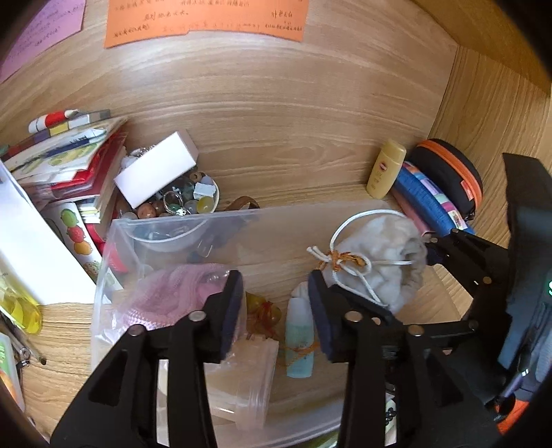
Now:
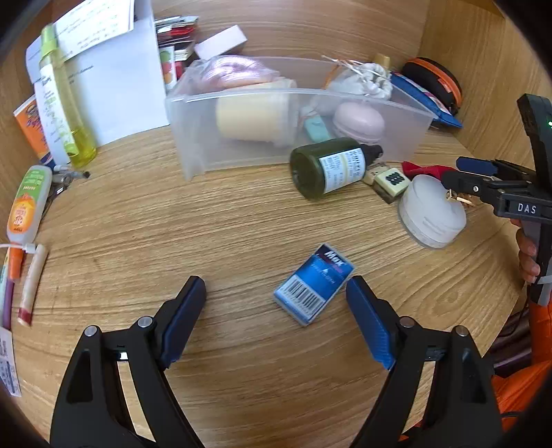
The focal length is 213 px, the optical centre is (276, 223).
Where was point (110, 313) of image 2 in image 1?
out of view
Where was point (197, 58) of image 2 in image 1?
[122, 195]
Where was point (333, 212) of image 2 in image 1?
out of view
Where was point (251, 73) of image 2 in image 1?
hidden
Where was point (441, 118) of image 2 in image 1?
hidden
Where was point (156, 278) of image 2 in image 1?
out of view
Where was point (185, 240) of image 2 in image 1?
out of view
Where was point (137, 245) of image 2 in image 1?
out of view
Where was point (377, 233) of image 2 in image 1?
out of view
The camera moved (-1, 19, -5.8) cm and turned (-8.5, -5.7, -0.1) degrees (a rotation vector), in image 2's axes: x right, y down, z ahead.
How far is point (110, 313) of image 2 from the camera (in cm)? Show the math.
In image 1: out of view, so can't triangulate
Depth by eye ≈ 10.1 cm
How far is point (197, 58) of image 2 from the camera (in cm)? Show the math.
In image 1: (122, 195)
Lens distortion: too large to triangulate
Depth by eye ≈ 22.2 cm
